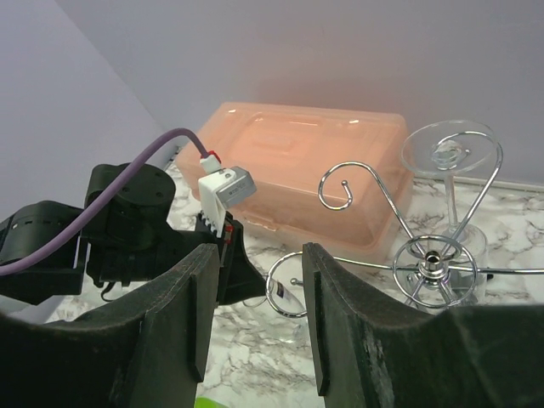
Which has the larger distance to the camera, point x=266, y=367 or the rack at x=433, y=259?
I'd go with point x=266, y=367.

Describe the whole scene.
A shiny metal rack with curled arms stands on a white marble-patterned surface, with a clear stemmed glass on its far side. A black robot arm with a small white camera and a purple cable reaches in from the left, close to one of the curled arms. Behind them is a translucent orange container against a pale wall, and two dark gripper fingers fill the bottom of the view.

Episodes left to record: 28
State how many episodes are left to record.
28 episodes

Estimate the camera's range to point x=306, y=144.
Maybe 0.55 meters.

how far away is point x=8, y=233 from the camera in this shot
About 0.30 meters.

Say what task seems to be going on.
The robot seems to be working with a metal rack for hanging stemmed glasses.

